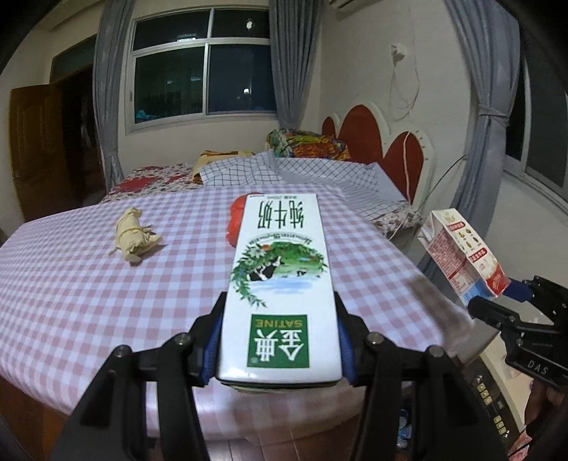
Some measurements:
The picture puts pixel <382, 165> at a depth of 1.199 metres.
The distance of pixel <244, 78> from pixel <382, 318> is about 2.360 metres.
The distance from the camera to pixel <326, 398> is 0.145 metres.
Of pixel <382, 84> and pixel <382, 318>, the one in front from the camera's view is pixel <382, 318>.
